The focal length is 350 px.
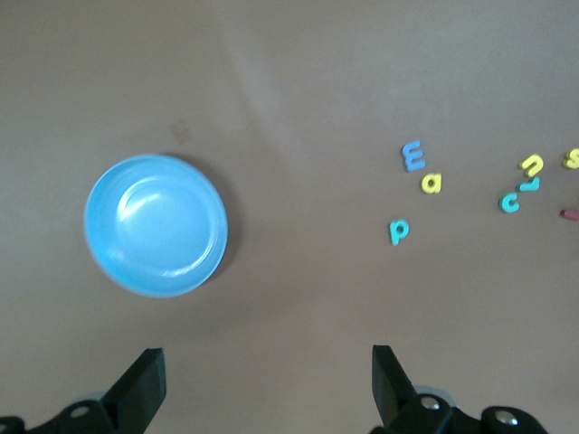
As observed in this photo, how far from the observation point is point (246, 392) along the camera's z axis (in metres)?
0.554

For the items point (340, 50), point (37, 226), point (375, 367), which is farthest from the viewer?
point (37, 226)

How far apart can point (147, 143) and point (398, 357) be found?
1.584 feet

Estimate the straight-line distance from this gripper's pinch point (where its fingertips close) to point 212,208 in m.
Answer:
0.349

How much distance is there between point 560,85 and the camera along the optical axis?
1.476 feet

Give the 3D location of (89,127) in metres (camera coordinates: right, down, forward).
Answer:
(-0.281, -0.130, 0.480)

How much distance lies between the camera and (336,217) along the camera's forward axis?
49.3cm

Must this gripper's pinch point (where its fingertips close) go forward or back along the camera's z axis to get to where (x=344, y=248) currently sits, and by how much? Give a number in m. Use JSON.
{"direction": "forward", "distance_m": 0.337}

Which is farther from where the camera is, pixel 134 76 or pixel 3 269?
pixel 3 269

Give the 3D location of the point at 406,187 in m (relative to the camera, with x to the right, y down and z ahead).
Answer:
(0.157, -0.046, 0.482)

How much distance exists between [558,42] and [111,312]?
0.721 metres

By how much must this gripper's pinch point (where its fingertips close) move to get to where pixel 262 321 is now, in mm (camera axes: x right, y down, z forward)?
(-34, 89, 364)

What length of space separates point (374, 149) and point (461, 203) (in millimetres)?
143

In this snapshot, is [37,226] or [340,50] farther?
[37,226]

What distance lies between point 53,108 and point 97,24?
12.7 centimetres

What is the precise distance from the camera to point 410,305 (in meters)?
0.515

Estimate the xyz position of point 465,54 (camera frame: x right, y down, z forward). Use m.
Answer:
(0.223, -0.214, 0.447)

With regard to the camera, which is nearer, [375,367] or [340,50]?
[375,367]

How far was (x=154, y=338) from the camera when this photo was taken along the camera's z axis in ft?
1.774

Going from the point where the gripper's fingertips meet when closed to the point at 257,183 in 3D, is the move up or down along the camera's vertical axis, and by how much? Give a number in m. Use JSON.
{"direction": "up", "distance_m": 0.114}

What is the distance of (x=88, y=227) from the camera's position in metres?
0.481

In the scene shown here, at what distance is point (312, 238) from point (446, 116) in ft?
0.797

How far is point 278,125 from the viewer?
0.472 meters

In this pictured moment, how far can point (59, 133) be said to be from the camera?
483mm

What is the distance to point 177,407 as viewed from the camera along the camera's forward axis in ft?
1.849

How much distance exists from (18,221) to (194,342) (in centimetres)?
31.6

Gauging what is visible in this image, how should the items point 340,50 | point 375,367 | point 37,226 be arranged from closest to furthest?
point 375,367
point 340,50
point 37,226
